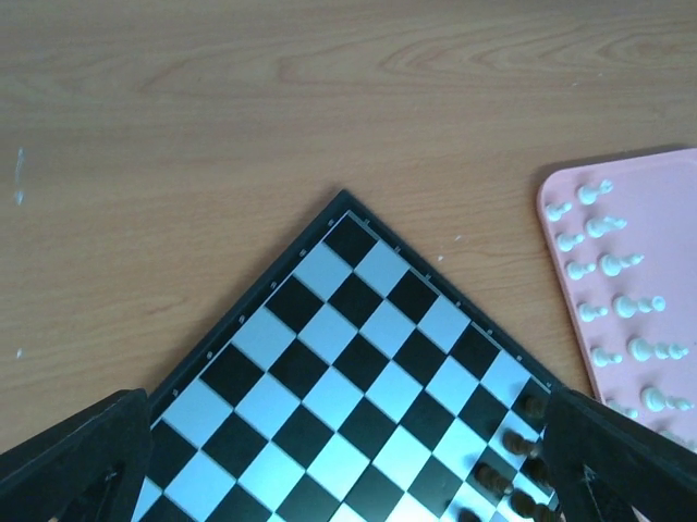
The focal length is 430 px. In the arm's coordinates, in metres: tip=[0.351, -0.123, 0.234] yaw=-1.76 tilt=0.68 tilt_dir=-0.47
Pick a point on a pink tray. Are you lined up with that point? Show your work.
Pink tray: at (651, 195)
Going straight down, the gripper lands at: (280, 377)
Gap right in the image ≈ 0.350 m
Gap up in the image ≈ 0.167 m
Image right, in the arm's axes = (cos(yaw), sin(yaw)) = (cos(-1.76), sin(-1.76)) = (-0.188, -0.982)
Image up, in the arm's axes = (-sin(yaw), cos(yaw)) = (0.982, -0.188)
Move = gap right * image right + gap up * image up = 0.350 * (-0.188, -0.982) + 0.167 * (0.982, -0.188) = (0.098, -0.375) m
Goal = tip + move = (0.351, -0.123) + (0.098, -0.375) = (0.449, -0.498) m
Distance to move = sqrt(0.098^2 + (-0.375)^2) = 0.388 m
Lined up (within 0.02 m)? 0.388 >= 0.02, so no
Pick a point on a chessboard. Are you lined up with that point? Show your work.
Chessboard: at (354, 394)
Going straight down, the gripper lands at: (280, 377)
Gap right in the image ≈ 0.051 m
Gap up in the image ≈ -0.012 m
Image right, in the arm's axes = (cos(yaw), sin(yaw)) = (cos(-1.76), sin(-1.76)) = (-0.188, -0.982)
Image up, in the arm's axes = (-sin(yaw), cos(yaw)) = (0.982, -0.188)
Move = gap right * image right + gap up * image up = 0.051 * (-0.188, -0.982) + (-0.012) * (0.982, -0.188) = (-0.021, -0.048) m
Goal = tip + move = (0.351, -0.123) + (-0.021, -0.048) = (0.330, -0.171) m
Distance to move = sqrt((-0.021)^2 + (-0.048)^2) = 0.052 m
Lined up (within 0.02 m)? 0.052 >= 0.02, so no
